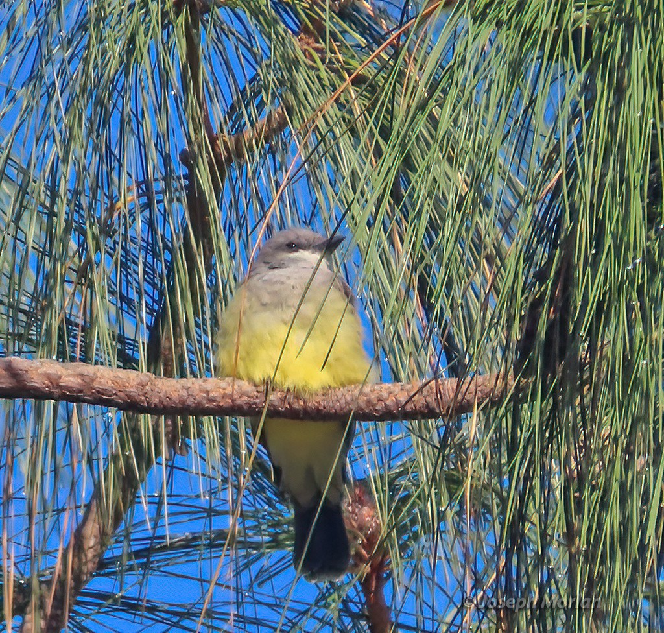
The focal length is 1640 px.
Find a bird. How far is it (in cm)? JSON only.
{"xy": [301, 360], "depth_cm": 87.9}
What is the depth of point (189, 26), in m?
0.773
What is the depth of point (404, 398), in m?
0.714
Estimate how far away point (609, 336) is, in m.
0.582
